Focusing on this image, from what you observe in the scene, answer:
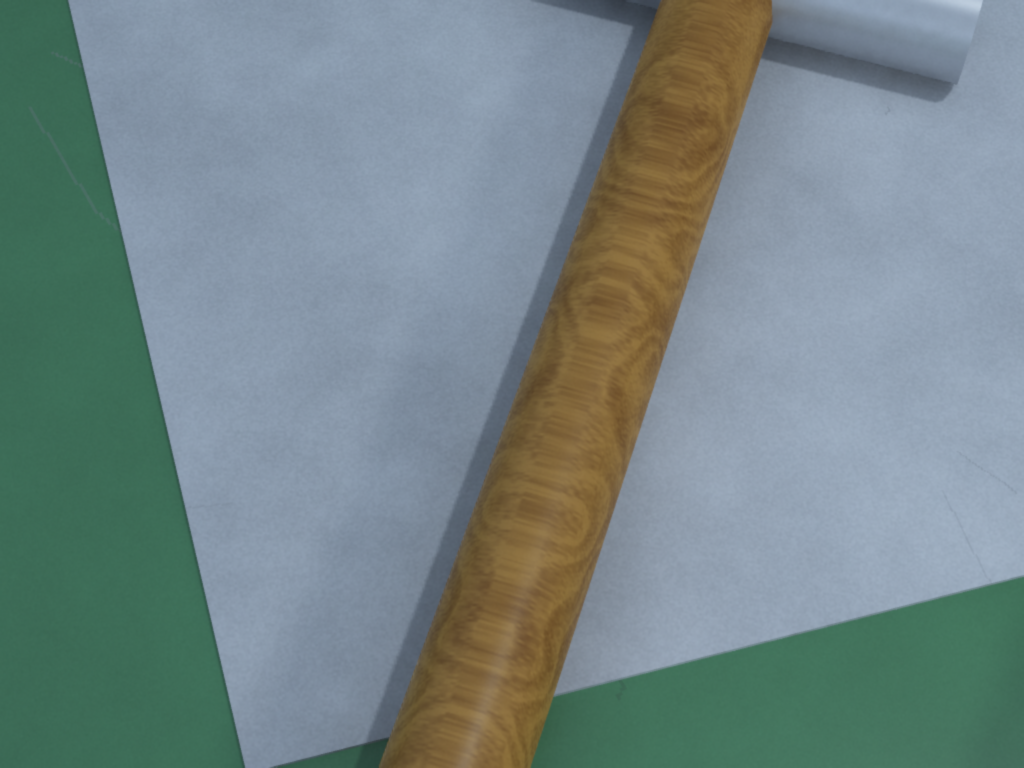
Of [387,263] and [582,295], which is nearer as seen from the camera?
[582,295]

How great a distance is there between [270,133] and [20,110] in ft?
0.182

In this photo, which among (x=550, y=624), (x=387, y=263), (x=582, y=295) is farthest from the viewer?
(x=387, y=263)

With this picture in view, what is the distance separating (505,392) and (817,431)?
2.48 inches

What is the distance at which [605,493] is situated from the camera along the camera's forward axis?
0.376m

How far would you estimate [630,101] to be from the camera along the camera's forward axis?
1.397ft

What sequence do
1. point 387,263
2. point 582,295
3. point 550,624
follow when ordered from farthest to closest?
point 387,263
point 582,295
point 550,624

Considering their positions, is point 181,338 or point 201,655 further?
point 181,338

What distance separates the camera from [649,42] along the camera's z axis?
0.436m

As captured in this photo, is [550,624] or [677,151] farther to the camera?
[677,151]

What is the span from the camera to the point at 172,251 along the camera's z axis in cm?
42.6

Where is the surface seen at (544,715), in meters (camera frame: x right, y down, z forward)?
(0.006, 0.058, 0.357)

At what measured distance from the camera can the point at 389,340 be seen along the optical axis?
0.416 metres

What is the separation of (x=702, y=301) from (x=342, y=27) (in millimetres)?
107

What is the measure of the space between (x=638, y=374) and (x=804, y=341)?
0.156 feet

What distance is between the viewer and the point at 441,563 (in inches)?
15.31

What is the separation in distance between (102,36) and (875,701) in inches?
8.85

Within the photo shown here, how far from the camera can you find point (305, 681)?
37.5 cm

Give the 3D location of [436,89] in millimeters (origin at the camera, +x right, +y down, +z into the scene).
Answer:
(-17, -65, 452)

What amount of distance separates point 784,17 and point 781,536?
0.122m

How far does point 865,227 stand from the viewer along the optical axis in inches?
17.13

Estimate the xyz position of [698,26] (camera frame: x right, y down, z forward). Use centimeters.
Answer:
(3.9, -7.6, 43.0)

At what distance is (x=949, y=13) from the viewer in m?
0.437
